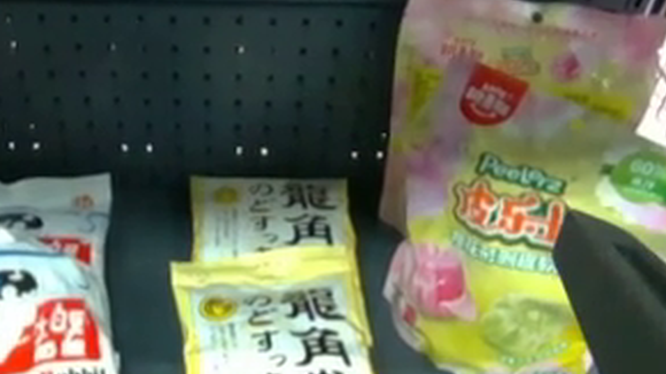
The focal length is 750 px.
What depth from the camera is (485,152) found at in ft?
1.484

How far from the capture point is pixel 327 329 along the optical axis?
495 millimetres

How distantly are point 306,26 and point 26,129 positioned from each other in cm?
23.0

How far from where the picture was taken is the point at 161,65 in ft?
1.819

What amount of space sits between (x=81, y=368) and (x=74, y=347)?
0.013 meters

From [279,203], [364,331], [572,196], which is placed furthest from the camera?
[279,203]

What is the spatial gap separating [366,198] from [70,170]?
9.47 inches

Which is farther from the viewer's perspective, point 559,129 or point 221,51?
point 221,51

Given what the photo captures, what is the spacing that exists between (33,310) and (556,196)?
306mm

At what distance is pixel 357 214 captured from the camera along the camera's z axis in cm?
60.8

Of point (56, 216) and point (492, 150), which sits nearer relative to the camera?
point (492, 150)

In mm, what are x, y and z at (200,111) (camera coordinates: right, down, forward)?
(-102, -57, 580)

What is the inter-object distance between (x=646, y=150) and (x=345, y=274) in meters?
0.203

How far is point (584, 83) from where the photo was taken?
524 millimetres

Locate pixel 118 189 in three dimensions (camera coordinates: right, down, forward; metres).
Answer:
(-0.174, 0.002, 0.600)

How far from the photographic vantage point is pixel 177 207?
59.1cm

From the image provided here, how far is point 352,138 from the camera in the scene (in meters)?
0.607

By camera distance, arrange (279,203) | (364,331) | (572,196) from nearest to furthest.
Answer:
(572,196)
(364,331)
(279,203)

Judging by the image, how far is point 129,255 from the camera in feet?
1.787

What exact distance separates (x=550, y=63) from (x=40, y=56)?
0.350m

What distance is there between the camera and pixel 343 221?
576 millimetres

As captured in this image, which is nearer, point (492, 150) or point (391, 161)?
point (492, 150)

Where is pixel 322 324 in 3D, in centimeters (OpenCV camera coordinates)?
(-0.8, 9.1, 49.8)
